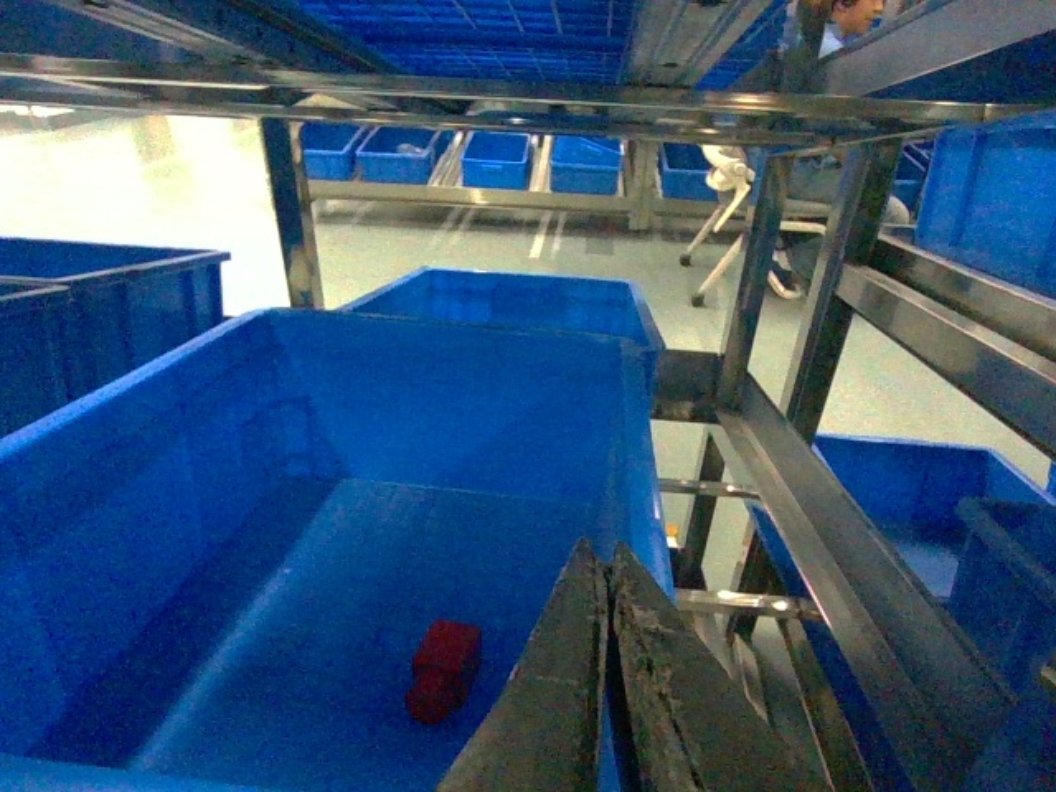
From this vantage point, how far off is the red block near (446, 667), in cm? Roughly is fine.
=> About 39 cm
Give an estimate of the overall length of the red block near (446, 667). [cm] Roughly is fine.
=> About 6 cm
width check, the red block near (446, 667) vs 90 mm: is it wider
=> No
